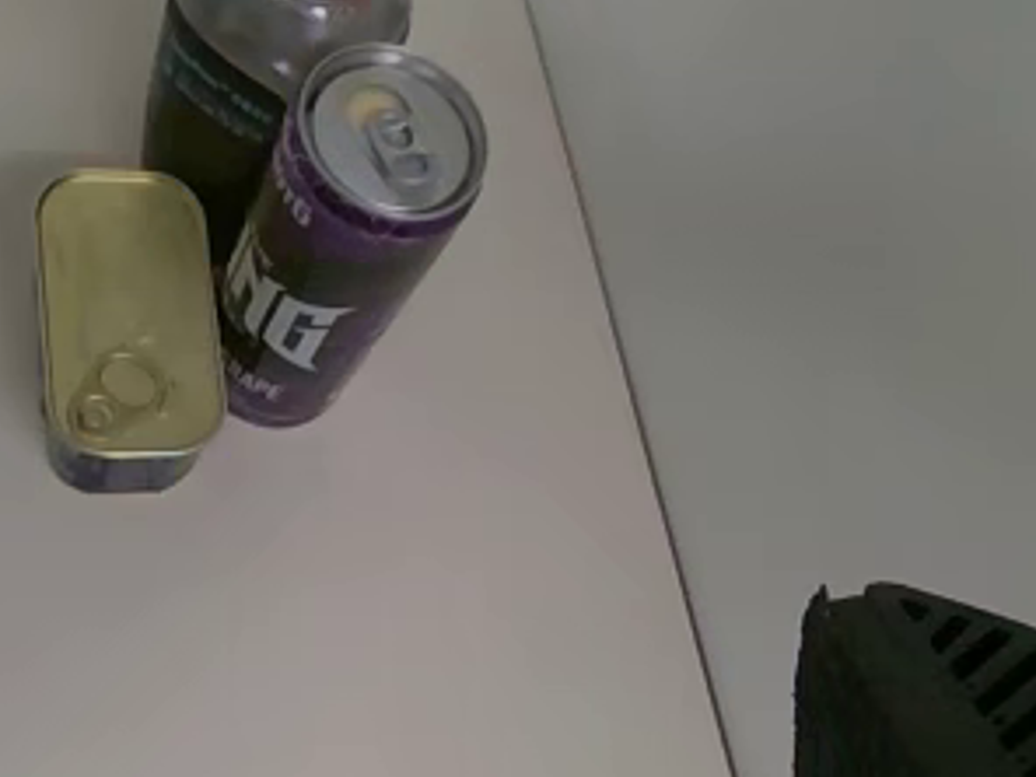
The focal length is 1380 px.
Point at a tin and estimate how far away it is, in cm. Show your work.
Position in the image: (131, 316)
Opposite edges: (120, 170), (138, 492)
Size in pixels = √((138 - 120)² + (492 - 170)²) = 323 px
Physical size ≈ 10.6 cm
Depth = focal length · physical size / size in pixels = 1380 · 10.6 / 323 = 45.3 cm
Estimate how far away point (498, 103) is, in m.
0.58
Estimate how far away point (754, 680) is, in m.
0.51
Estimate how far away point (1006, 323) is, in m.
0.39
